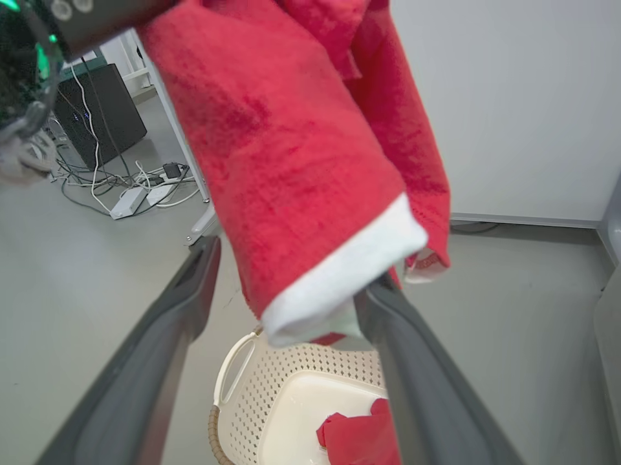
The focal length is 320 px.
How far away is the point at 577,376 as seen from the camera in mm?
514

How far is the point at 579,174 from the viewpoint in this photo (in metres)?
0.609

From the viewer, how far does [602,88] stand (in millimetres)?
515

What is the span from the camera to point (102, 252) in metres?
1.015

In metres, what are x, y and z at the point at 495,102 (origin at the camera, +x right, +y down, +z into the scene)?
(0.330, -0.233, 0.579)

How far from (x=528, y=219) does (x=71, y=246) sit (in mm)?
1395

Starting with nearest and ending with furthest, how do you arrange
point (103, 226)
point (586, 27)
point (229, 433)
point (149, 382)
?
point (149, 382)
point (229, 433)
point (586, 27)
point (103, 226)

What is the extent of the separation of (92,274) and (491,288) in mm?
1079

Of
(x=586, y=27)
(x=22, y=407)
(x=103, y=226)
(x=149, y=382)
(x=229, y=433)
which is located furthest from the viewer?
(x=103, y=226)

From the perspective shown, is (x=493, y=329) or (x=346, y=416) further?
(x=493, y=329)

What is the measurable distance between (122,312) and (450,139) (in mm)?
871

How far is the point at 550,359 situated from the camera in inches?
21.34

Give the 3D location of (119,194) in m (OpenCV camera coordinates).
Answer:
(-0.858, -0.170, 1.348)

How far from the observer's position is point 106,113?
1.685m

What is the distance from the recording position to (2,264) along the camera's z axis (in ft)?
3.542

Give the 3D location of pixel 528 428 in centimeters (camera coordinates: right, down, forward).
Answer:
(31.8, 28.6, 46.9)

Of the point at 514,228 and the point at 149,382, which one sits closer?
the point at 149,382

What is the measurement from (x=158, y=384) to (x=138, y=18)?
3.57 inches

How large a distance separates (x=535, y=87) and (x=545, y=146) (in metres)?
0.115

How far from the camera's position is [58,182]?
164.9cm

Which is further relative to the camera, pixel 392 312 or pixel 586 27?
pixel 586 27

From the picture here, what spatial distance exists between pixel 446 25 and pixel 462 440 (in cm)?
64.0

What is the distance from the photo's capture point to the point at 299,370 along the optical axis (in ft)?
1.844
